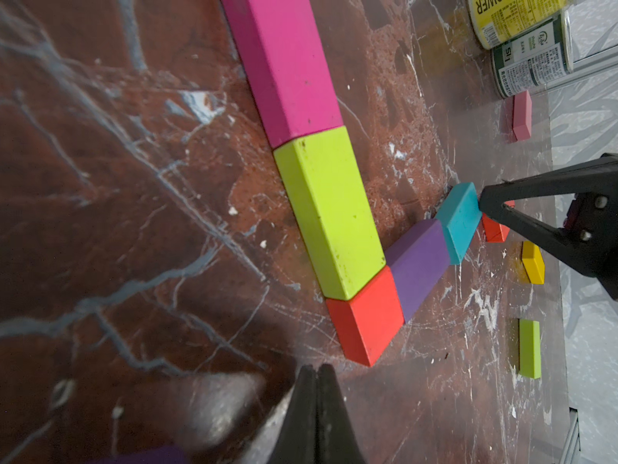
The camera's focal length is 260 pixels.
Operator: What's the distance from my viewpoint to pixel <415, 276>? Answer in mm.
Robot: 133 mm.
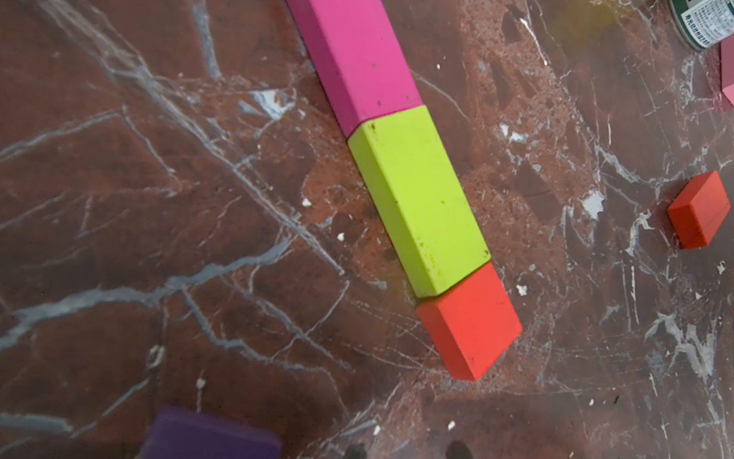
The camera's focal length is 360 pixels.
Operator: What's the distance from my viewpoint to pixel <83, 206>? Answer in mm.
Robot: 101 mm.
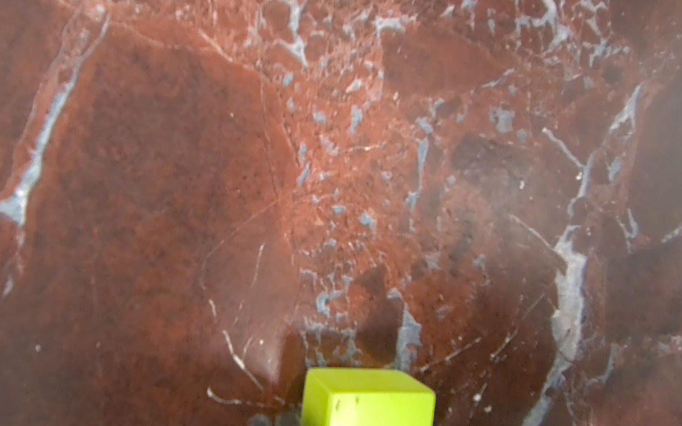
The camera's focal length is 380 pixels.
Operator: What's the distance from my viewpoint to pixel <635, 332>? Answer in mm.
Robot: 153 mm.
